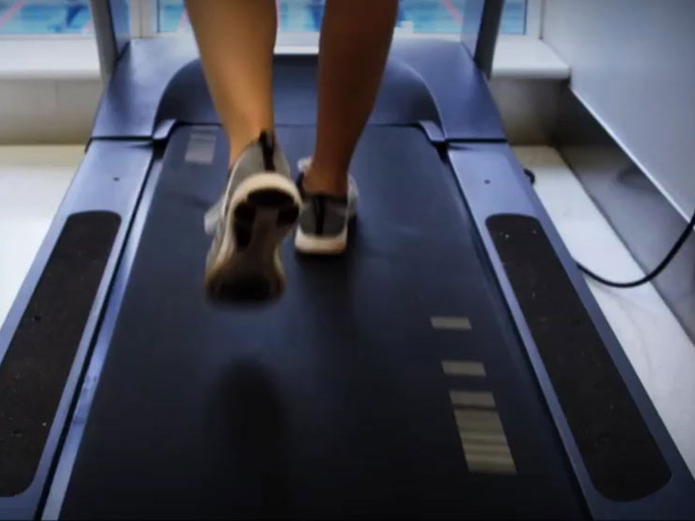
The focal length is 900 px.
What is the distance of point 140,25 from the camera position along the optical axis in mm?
2465

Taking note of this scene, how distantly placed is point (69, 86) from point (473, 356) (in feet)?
4.70

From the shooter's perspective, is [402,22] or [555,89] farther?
[402,22]

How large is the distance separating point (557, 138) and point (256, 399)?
145 centimetres

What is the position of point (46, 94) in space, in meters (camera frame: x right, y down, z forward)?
(-0.76, -0.42, 2.23)

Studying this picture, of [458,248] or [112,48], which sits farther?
[112,48]

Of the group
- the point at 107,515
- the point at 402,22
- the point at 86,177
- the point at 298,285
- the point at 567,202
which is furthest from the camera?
the point at 402,22

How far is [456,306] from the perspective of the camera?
1354 mm

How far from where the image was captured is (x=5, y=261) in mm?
1722

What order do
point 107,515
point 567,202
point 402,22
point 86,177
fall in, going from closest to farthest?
point 107,515
point 86,177
point 567,202
point 402,22

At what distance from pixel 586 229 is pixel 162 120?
3.05 feet

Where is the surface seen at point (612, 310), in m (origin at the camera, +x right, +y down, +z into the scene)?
(0.48, 0.09, 1.66)

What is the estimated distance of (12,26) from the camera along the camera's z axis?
318cm

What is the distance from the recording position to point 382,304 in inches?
52.9

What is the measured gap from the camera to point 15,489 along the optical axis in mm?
1011

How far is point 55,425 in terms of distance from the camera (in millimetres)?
1100

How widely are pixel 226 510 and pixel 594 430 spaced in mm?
480

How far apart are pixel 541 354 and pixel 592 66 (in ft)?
3.51

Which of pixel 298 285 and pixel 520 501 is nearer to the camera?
pixel 520 501

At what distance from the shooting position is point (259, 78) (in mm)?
1127

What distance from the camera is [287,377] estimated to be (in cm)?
119

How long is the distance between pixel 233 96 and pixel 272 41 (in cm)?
10

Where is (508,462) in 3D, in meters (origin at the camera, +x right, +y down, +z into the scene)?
(0.19, 0.24, 1.08)
